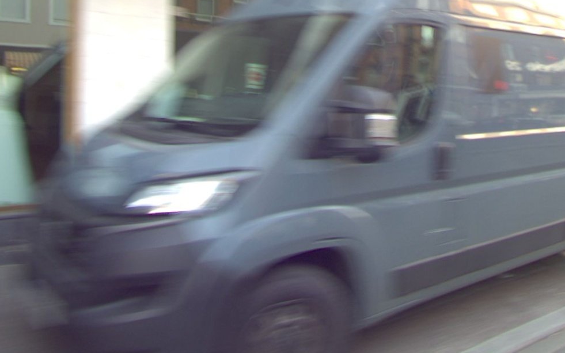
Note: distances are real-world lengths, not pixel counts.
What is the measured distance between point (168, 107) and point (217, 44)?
23.2 inches

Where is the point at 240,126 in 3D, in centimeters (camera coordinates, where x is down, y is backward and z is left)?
(-24, -293, 21)

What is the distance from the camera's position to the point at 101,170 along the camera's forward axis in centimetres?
303

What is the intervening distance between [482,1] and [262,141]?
187 centimetres

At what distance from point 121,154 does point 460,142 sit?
197 centimetres

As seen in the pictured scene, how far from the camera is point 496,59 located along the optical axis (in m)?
3.61

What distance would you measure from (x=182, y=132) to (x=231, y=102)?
0.32 metres

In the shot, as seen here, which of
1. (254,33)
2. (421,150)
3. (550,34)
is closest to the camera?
(421,150)

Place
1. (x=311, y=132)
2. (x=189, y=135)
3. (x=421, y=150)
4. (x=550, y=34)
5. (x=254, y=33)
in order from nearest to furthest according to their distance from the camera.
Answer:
(x=311, y=132) → (x=189, y=135) → (x=421, y=150) → (x=254, y=33) → (x=550, y=34)

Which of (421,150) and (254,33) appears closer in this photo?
(421,150)

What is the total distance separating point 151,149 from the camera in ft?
9.70

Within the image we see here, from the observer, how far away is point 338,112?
9.34 feet

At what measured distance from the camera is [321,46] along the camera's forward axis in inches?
118

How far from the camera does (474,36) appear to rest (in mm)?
3502

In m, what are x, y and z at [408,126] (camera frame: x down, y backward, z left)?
(-0.27, -3.20, -0.72)

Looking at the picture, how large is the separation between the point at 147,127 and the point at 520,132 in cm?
249

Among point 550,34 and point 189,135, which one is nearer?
point 189,135

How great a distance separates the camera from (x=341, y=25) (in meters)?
3.09

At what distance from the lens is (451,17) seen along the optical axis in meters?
3.34

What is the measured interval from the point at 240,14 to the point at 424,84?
1.45 metres

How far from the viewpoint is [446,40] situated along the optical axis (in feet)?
11.0

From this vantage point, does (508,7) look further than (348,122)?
Yes

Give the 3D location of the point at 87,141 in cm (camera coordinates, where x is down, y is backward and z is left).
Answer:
(-20, -350, 115)
